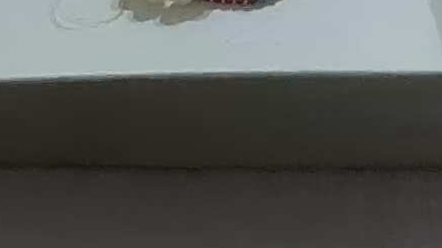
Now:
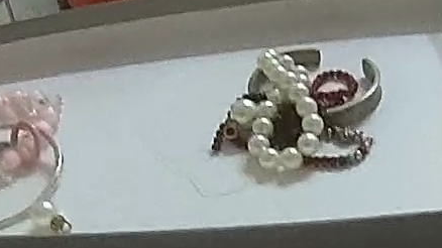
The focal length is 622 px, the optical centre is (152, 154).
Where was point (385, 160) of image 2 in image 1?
[310, 2]
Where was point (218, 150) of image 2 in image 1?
out of view
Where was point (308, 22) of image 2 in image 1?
out of view
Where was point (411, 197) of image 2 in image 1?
[344, 52]
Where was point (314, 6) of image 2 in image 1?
out of view
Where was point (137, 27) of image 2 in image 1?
out of view
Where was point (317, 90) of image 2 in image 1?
out of view
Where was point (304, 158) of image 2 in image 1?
out of view
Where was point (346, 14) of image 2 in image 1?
out of view
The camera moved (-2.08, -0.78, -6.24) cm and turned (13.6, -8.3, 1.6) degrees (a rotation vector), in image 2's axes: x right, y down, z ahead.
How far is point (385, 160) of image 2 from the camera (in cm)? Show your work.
Match in image 1: (310, 2)
Lens distortion: too large to triangulate
Depth by eye ≈ 24.9 cm
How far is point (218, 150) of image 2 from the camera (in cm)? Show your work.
Match in image 1: out of view, so can't triangulate
Depth by eye ≈ 28.6 cm
